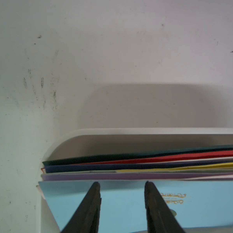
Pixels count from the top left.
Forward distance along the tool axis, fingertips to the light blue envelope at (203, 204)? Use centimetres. 1.6 cm more.
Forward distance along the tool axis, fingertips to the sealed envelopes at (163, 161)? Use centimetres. 3.0 cm more.
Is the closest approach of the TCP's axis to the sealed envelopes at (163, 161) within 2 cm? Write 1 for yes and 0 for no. 0
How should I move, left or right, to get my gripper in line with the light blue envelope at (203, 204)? I'm going with right.
